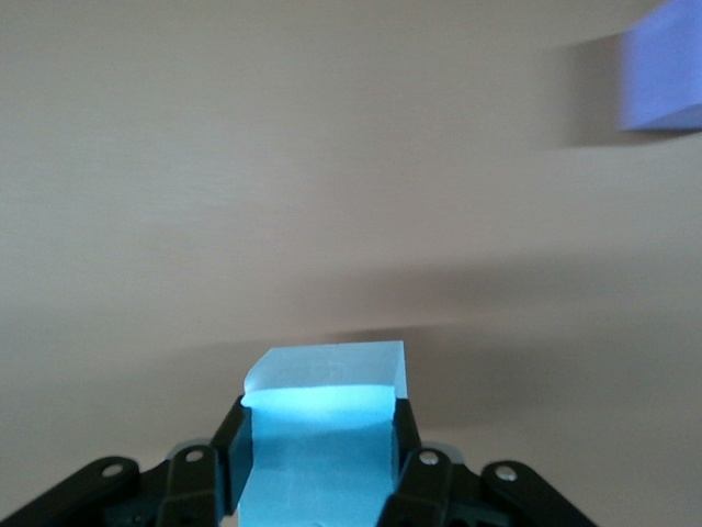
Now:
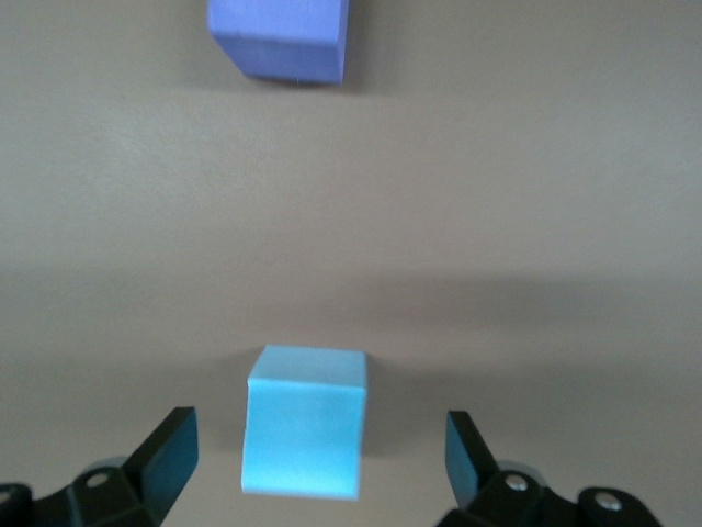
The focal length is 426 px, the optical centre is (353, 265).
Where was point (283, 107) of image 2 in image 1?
[657, 151]
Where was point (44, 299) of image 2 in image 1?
[435, 356]
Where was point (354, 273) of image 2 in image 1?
out of view
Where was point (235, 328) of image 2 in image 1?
[616, 364]
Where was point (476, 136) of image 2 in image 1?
out of view
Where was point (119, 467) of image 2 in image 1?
on the gripper
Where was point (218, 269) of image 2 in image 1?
[600, 309]
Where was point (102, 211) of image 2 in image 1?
[490, 267]
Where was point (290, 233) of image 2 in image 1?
[666, 268]
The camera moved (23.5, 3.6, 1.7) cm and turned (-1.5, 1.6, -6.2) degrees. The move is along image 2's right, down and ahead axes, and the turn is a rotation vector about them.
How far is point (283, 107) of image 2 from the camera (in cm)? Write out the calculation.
In image 1: (657, 151)
Lens distortion: small
With the camera's turn undone = (657, 151) rotated by (1.5, -1.6, 6.2) degrees = (652, 174)
Shift in x = 652 - 283 = 369 px
Pixels from centre = 652 - 353 = 299 px
Depth = (focal length · move right - pixels from centre · move ahead) / shift = (426 · 23.5 - 299 · 1.7) / 369 = (10011 - 508.3) / 369 = 9502.7 / 369 = 25.8 cm
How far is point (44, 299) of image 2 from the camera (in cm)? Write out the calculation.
In image 1: (435, 356)
Lens distortion: small
With the camera's turn undone = (435, 356) rotated by (1.5, -1.6, 6.2) degrees = (413, 352)
Shift in x = 413 - 44 = 369 px
Pixels from centre = 413 - 353 = 60 px
Depth = (focal length · move right - pixels from centre · move ahead) / shift = (426 · 23.5 - 60 · 1.7) / 369 = (10011 - 102) / 369 = 9909 / 369 = 26.9 cm
